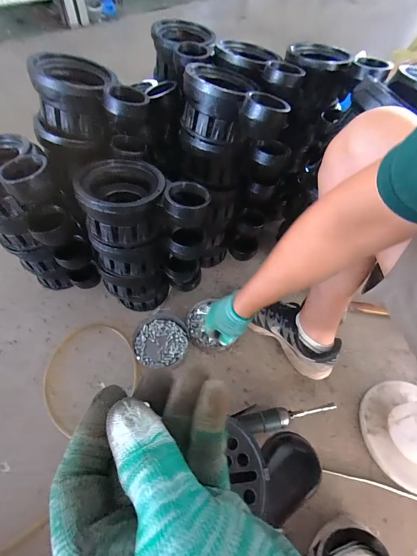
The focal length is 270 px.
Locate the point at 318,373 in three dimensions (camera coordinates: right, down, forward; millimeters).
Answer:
(249, 216, 622)

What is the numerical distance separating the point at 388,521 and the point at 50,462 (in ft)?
2.15

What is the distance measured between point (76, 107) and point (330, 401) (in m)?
0.77

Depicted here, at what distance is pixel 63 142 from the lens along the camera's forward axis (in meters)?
0.50

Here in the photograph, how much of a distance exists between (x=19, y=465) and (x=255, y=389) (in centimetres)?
49.7

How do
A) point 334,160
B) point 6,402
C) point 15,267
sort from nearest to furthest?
point 334,160 < point 6,402 < point 15,267

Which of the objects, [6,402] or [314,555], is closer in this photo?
[314,555]

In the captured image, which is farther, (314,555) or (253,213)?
(253,213)

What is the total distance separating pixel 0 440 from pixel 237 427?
1.733 ft

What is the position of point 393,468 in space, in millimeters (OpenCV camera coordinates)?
(369, 380, 548)

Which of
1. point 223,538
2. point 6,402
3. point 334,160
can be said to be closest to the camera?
point 223,538

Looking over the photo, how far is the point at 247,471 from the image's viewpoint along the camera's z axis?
0.29 m

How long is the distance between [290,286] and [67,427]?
52.5 cm

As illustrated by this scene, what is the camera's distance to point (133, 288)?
602 millimetres

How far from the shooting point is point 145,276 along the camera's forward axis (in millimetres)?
580

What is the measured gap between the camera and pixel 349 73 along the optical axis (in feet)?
1.83

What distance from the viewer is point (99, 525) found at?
11.2 centimetres

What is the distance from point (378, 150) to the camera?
360mm

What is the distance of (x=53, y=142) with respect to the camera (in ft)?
1.64

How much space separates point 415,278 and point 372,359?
14.76 inches

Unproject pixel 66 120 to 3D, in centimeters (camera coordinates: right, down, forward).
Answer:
(-25.3, -28.1, 49.0)

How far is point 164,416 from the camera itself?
156 millimetres

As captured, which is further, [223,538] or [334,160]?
[334,160]
